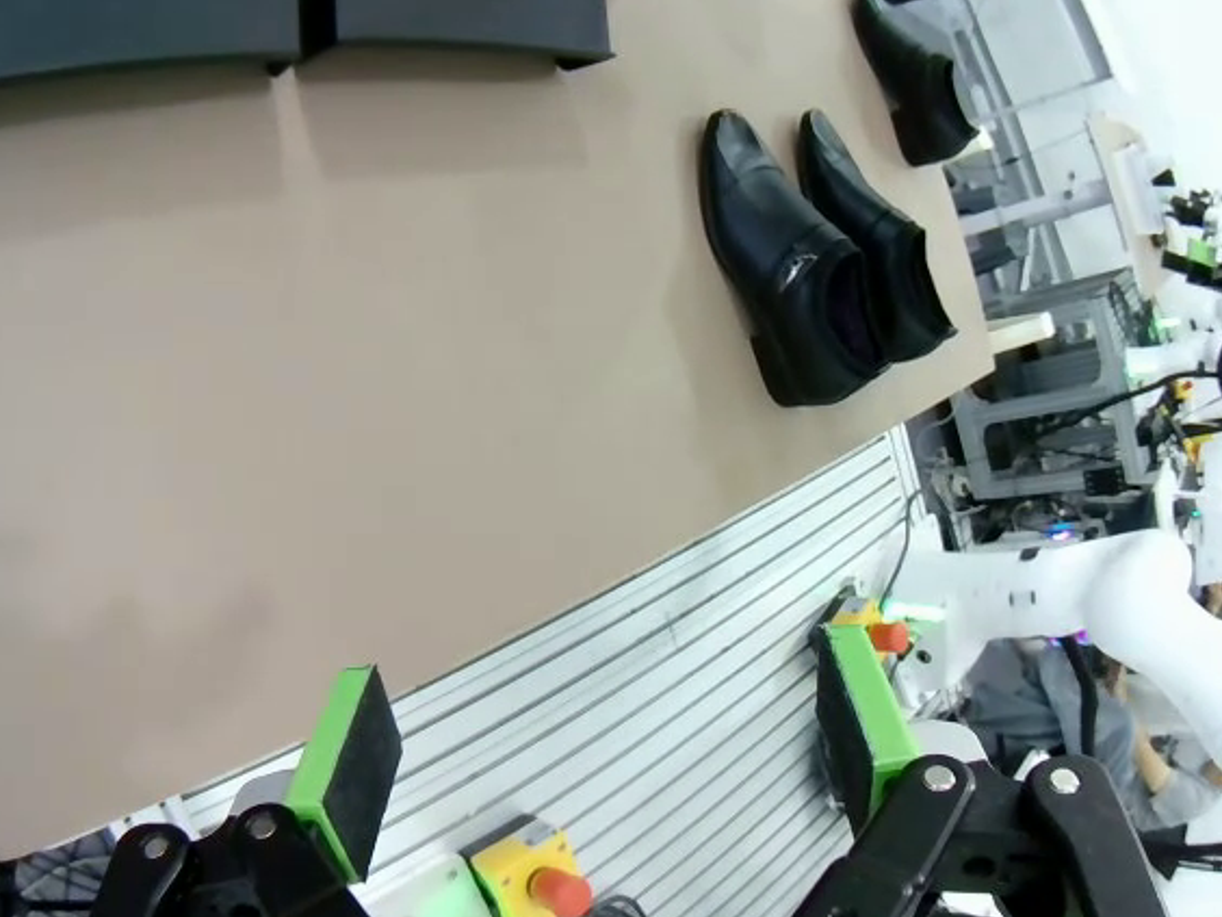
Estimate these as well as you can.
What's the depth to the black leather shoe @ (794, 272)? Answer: The camera is 61.4 centimetres from the black leather shoe @ (794, 272).
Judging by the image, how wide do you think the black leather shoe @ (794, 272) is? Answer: 10.2 centimetres or so.
